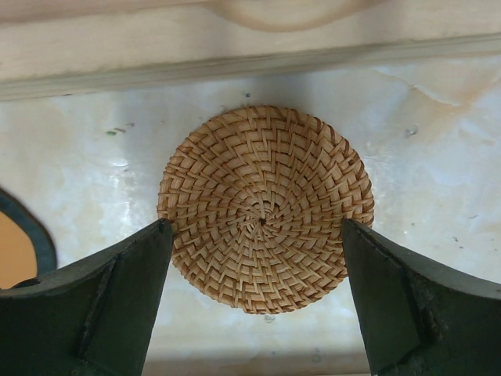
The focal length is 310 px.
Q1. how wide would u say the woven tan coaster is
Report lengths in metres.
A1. 0.092m

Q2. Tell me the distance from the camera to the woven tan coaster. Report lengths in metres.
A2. 0.150m

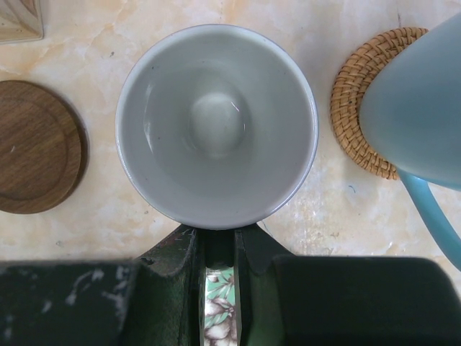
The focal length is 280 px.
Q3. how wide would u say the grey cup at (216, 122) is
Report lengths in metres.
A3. 0.071m

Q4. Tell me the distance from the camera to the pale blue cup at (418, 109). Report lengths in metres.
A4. 0.118m

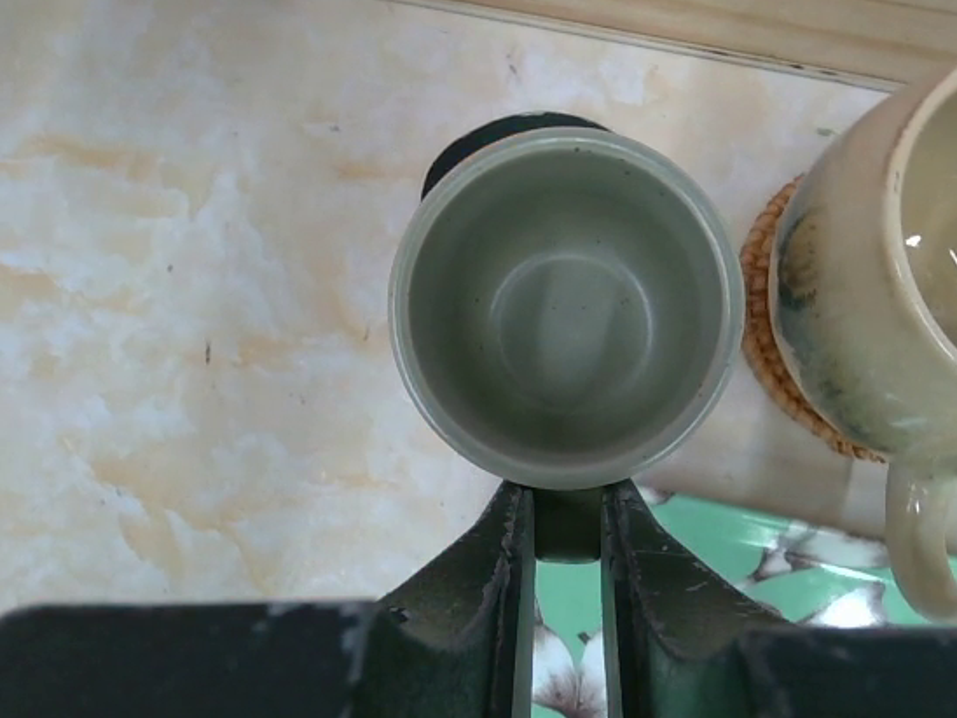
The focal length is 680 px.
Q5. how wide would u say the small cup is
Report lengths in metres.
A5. 0.060m

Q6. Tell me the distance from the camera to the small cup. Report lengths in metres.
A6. 0.139m

